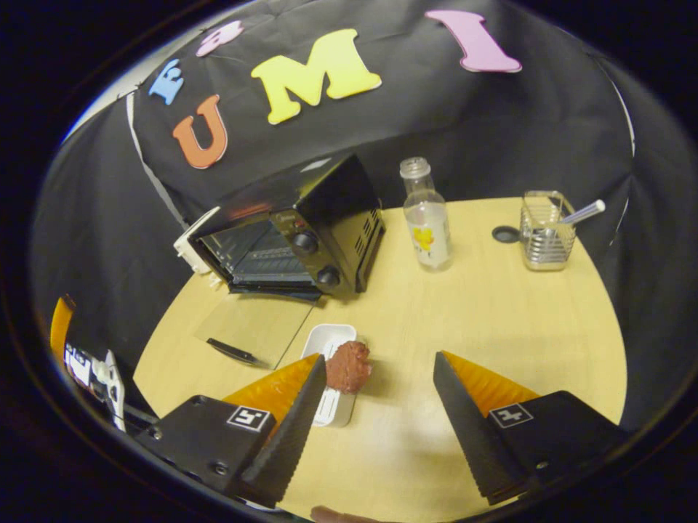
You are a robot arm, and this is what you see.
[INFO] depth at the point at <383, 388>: 24.8 centimetres.
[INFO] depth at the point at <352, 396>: 24.1 centimetres.
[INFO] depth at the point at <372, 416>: 22.0 centimetres.
